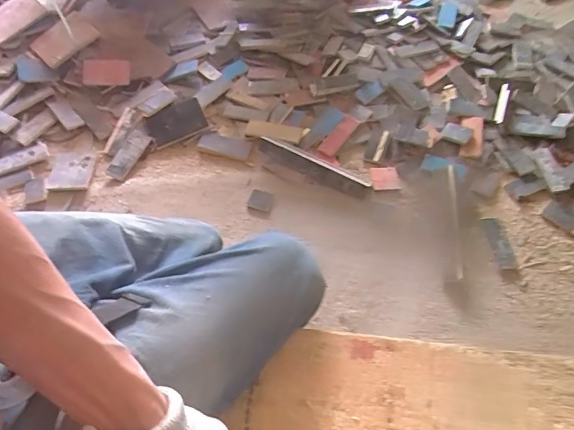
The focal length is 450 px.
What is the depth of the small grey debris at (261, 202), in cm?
142.0
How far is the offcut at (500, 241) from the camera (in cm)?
125.8
